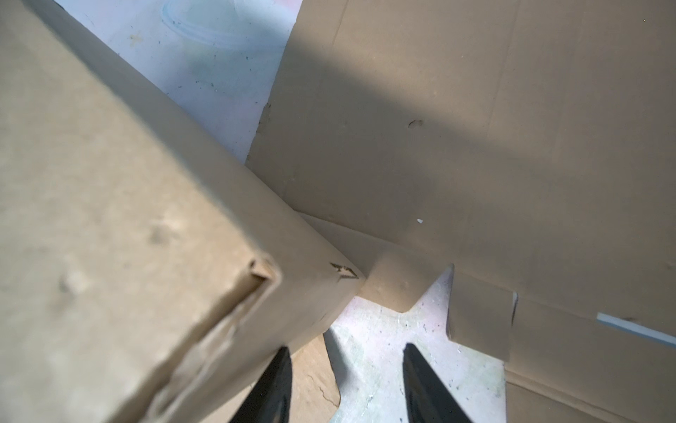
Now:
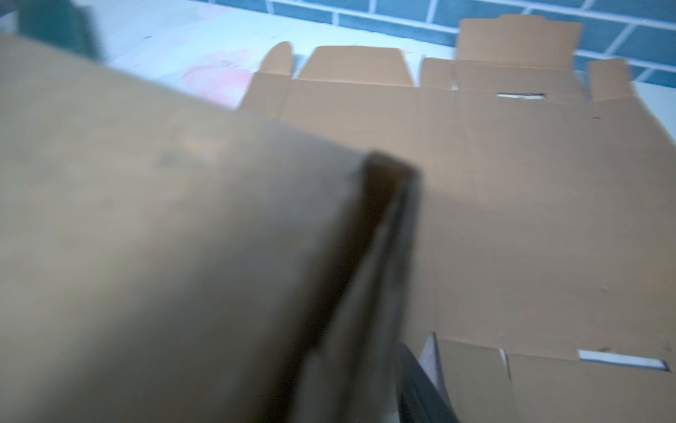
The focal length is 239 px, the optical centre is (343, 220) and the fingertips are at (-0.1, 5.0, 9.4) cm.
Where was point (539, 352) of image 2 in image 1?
[554, 304]
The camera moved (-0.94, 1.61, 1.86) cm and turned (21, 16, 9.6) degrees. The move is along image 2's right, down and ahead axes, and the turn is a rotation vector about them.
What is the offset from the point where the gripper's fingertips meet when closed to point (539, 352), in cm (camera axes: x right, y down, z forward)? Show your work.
Same point in image 1: (554, 304)
Lens distortion: small, but non-square pixels can throw off triangulation
Estimated depth ~ 16.5 cm
Right of the camera ~ 13.6 cm
Down from the camera ~ 8.5 cm
Offset = (right, down, depth) - fingertips = (13.6, 8.5, 16.5) - (-0.1, 5.0, 9.4) = (13.7, 3.5, 7.1) cm
Between the fingers? no
